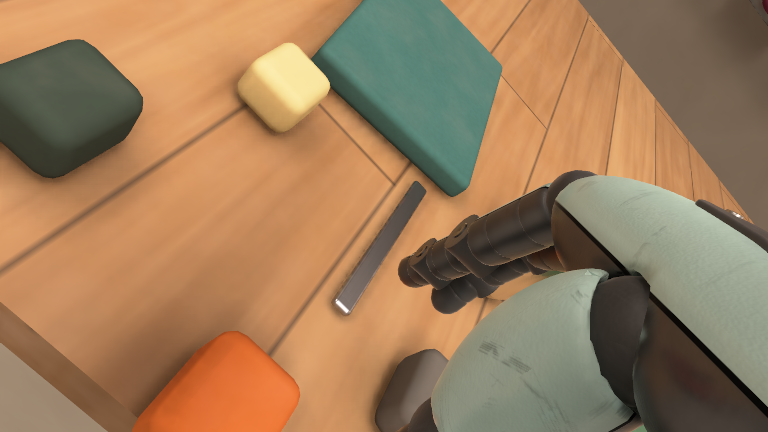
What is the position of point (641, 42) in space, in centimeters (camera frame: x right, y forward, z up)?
(97.3, 198.5, 65.5)

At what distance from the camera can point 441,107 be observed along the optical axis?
1.853ft

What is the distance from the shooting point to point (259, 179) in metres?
0.40

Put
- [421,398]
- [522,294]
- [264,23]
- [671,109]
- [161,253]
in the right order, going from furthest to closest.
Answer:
[671,109]
[264,23]
[421,398]
[161,253]
[522,294]

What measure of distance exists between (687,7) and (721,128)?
0.50 m

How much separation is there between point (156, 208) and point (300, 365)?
0.456 ft

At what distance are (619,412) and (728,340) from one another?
2.0 cm

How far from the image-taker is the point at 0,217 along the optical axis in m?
0.28

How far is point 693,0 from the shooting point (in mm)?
1848

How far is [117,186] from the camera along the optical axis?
1.070ft

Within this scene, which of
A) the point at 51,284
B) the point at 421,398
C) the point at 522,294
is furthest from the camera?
the point at 421,398

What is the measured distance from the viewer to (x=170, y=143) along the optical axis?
14.35 inches

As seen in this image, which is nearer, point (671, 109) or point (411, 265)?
point (411, 265)

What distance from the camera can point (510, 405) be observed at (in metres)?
0.08

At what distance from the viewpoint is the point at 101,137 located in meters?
0.29

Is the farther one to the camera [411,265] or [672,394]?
[411,265]

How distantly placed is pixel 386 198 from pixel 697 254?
419 millimetres

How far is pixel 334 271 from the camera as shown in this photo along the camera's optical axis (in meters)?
0.41

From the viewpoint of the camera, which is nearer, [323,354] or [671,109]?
[323,354]

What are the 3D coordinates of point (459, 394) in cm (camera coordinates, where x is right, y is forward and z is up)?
(1.2, 8.5, -2.9)

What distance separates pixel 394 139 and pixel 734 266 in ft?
1.51

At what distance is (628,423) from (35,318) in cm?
28.8

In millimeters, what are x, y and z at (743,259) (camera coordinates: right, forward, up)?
(45, 66, -5)
